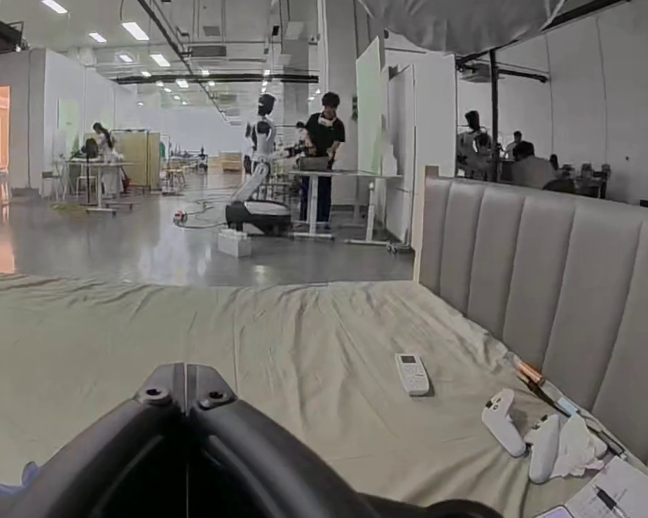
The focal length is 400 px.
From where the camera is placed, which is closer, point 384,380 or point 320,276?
point 384,380

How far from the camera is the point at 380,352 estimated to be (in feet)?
2.851

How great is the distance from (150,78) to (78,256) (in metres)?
5.081

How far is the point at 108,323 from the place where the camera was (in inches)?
33.23

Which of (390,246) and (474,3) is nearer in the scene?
(474,3)

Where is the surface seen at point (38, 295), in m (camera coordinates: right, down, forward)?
(-0.793, 0.131, 0.926)

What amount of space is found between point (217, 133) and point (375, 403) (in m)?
7.242

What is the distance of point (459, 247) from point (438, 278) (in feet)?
0.469

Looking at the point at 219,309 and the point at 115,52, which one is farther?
the point at 115,52

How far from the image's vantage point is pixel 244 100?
7.138 m

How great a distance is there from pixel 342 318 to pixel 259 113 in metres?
3.598

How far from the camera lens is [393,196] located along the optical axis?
14.334ft

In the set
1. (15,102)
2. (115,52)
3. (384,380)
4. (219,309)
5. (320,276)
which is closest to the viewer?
(384,380)

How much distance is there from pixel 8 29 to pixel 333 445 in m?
8.145

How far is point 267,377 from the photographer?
2.414 ft

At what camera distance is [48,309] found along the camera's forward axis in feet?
2.800

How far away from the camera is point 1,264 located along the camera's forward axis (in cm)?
251.1

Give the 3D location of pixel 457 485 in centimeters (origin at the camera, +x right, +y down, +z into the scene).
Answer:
(20.4, 30.7, 49.2)

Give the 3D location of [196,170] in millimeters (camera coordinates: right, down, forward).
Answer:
(-2360, -1662, 7053)

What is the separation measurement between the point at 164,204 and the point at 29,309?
18.132 feet

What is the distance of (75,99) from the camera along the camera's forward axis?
20.449 ft

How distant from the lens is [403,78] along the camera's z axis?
12.572 feet

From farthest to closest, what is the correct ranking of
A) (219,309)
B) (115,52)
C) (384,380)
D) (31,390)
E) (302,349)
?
(115,52) > (219,309) > (302,349) > (384,380) > (31,390)
